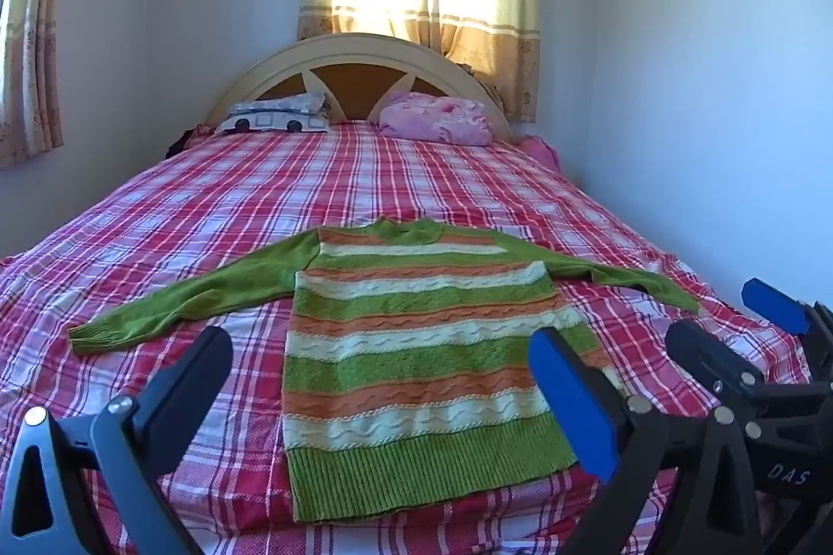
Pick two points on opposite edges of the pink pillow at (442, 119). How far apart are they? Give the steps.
Actual span ≈ 56.6 cm
Opposite edges: (379, 112), (491, 125)
Span in pixels = sqrt((491 - 379)^2 + (125 - 112)^2) = 113 px
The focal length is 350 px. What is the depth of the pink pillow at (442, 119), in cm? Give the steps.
Depth = focal length * actual span / span in pixels = 350 * 56.6 / 113 = 175.3 cm
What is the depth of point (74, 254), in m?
0.52
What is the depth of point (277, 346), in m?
0.40
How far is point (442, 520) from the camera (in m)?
0.23
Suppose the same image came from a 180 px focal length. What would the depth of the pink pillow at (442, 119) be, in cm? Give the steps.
Depth = focal length * actual span / span in pixels = 180 * 56.6 / 113 = 90.2 cm
